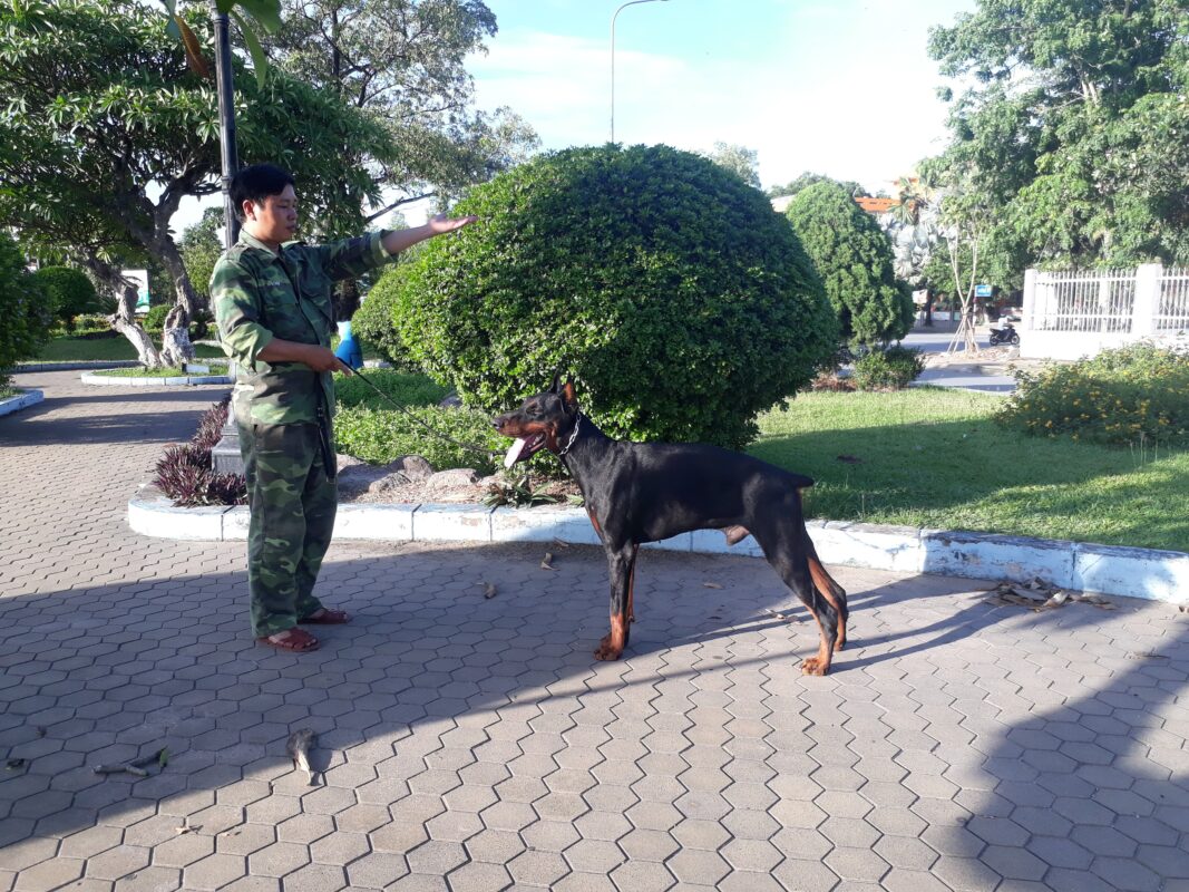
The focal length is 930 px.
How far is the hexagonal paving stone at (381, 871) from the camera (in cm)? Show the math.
Endpoints: (347, 871), (408, 871)
Physical size ~ 12.9 cm
Size in pixels = 408 - 347 = 61 px
Depth = focal length * physical size / size in pixels = 930 * 12.9 / 61 = 196.7 cm
